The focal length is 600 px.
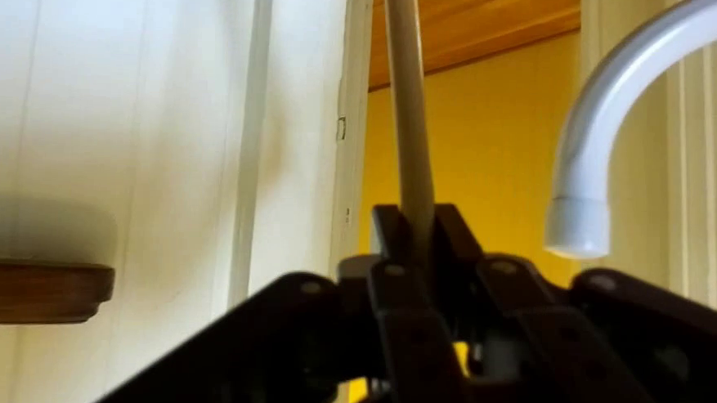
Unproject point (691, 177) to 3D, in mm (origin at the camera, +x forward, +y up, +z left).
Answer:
(1171, 46, -616)

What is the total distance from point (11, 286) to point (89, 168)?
0.122 meters

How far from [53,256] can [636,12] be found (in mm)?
1219

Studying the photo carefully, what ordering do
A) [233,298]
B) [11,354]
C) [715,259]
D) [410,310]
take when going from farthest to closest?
[715,259] > [233,298] > [11,354] > [410,310]

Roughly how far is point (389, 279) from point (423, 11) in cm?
217.5

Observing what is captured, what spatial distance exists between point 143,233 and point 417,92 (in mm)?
356

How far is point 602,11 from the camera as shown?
1.300m

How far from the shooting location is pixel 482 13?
2144 mm

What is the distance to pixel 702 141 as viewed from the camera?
1.156m

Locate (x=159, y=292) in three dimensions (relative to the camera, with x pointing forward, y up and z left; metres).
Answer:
(0.473, -0.073, 0.160)

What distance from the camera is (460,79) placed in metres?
2.640

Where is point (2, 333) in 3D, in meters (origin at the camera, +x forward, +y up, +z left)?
(0.398, -0.091, 0.244)

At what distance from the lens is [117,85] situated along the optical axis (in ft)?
1.508

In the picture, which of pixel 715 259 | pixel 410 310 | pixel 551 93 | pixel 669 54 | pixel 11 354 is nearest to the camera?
pixel 410 310

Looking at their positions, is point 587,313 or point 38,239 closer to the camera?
point 587,313

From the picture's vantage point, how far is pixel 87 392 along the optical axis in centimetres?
43.5

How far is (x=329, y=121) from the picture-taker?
55.4 cm

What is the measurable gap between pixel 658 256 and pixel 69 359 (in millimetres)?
1141

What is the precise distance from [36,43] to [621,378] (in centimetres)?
45.3

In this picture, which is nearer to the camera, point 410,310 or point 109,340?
point 410,310

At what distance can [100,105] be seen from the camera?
0.449 metres

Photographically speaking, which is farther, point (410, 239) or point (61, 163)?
point (61, 163)

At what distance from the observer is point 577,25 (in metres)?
2.155
